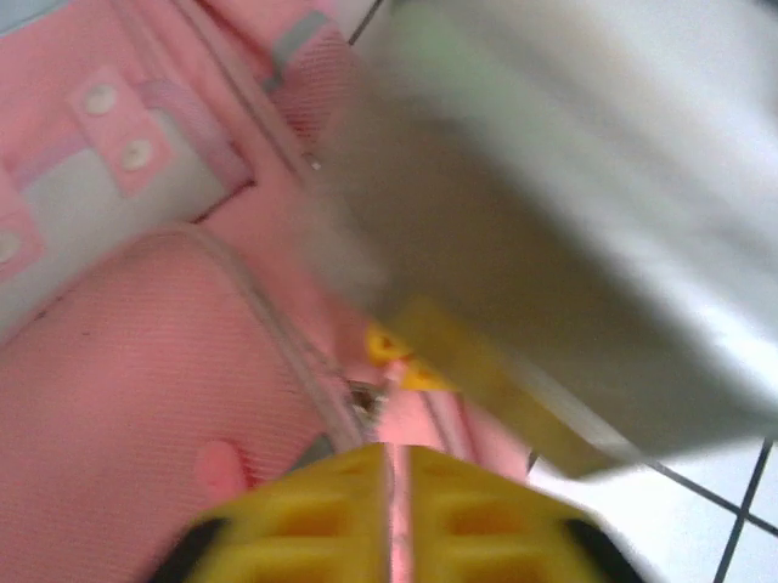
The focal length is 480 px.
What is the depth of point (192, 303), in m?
0.15
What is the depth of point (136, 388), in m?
0.15
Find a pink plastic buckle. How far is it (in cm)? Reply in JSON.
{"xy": [110, 109], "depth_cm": 21.0}
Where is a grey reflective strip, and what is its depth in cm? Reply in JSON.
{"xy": [309, 24], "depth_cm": 21.4}
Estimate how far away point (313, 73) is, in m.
0.20
